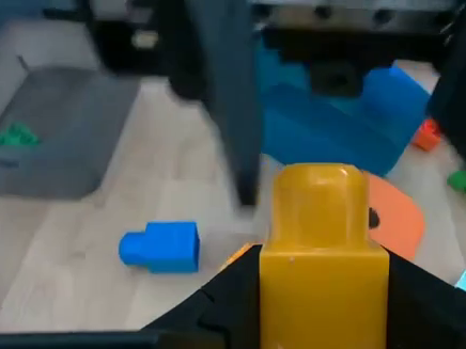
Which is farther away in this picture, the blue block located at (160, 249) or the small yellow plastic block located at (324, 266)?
The blue block

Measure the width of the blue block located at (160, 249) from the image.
0.04 m

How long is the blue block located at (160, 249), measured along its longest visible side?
0.06 m

